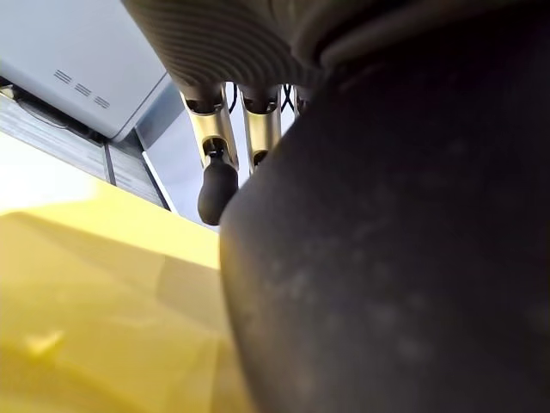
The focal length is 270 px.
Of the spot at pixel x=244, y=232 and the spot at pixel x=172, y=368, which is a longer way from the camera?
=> The spot at pixel x=172, y=368
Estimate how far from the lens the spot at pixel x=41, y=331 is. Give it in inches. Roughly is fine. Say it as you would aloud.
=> Four inches
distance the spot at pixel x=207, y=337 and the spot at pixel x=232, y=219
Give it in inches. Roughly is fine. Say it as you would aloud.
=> Three inches
